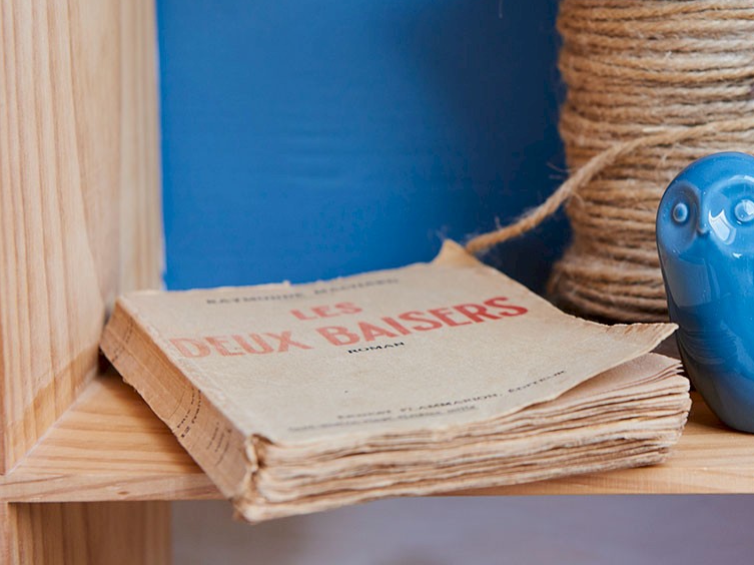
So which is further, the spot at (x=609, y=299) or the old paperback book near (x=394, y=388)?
The spot at (x=609, y=299).
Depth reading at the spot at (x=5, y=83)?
23.7 inches.
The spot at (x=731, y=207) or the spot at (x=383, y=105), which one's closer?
The spot at (x=731, y=207).
